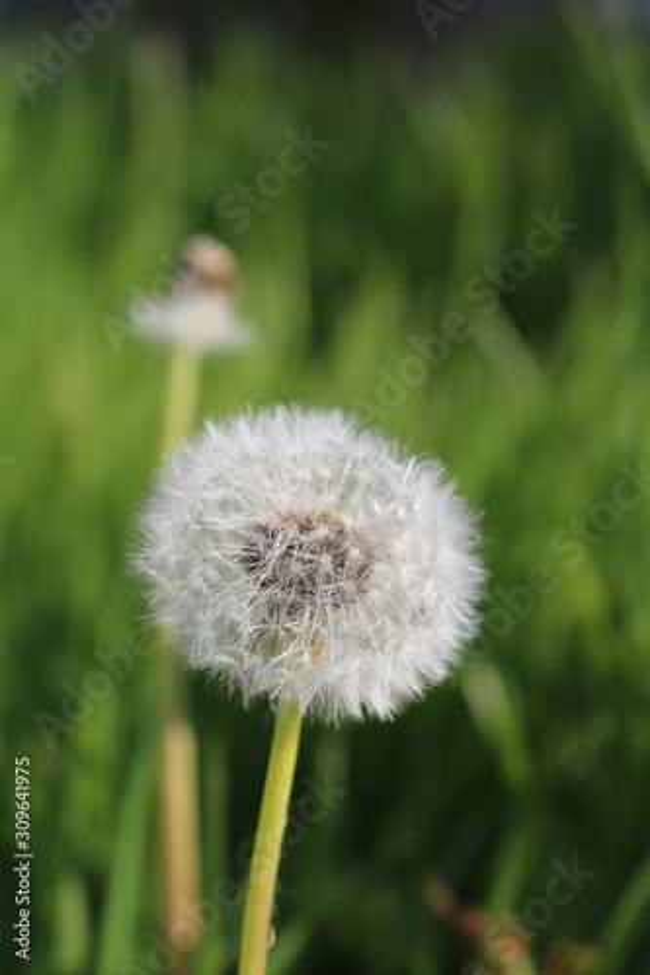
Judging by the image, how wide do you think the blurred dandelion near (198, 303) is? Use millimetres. 20mm.
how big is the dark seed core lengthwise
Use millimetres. 17mm.
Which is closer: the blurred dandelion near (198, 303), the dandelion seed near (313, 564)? The dandelion seed.
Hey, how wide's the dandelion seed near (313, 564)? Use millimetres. 45mm.
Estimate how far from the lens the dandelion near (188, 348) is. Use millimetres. 353mm.
